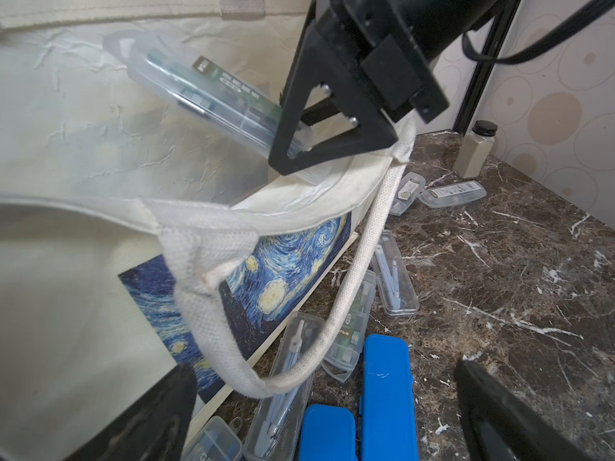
Which is closer: the spot at pixel (409, 200), the spot at pixel (383, 297)? the spot at pixel (383, 297)
Report the depth difference of the spot at pixel (451, 365) with respect to the spot at pixel (233, 45). Round it. 6 cm
I'm wondering how far the spot at pixel (233, 45) is from the spot at pixel (150, 359). Round it. 23 cm
At what distance from the camera does the spot at pixel (150, 359) appear? Round it. 17 cm
I wonder if the spot at pixel (377, 204) is further away from the camera than the spot at pixel (477, 272). Answer yes or no. no
what's the real distance the spot at pixel (377, 204) to the spot at pixel (383, 297)
Round it. 18 cm
need distance the spot at pixel (477, 272) to the spot at pixel (409, 200)
Round it. 16 cm
